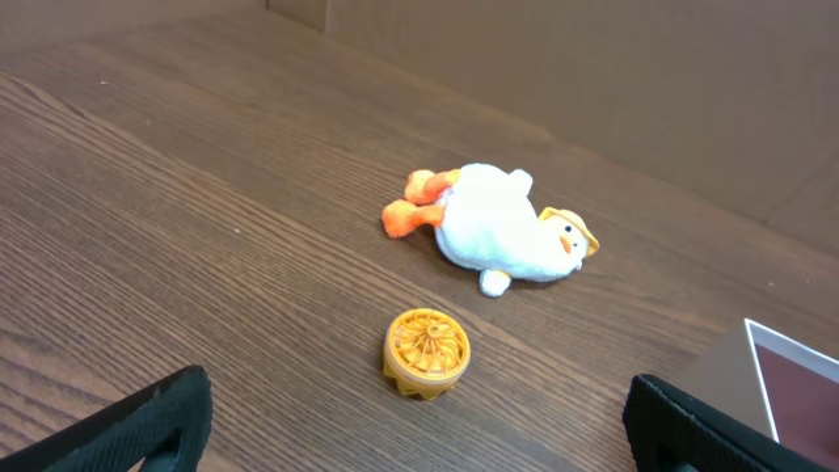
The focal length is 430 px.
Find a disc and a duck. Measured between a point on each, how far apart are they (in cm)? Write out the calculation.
Disc: pixel (426, 350), depth ≈ 24.7 cm
Duck: pixel (505, 239), depth ≈ 30.9 cm
Difference across the image ≈ 8.6 cm
Depth difference = 30.9 − 24.7 = 6.2 cm
Distance = √(difference across the image² + depth difference²) = √(8.6² + 6.2²) = 10.6 cm
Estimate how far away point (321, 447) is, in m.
0.22
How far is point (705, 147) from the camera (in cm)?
52.3
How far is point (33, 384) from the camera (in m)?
0.21
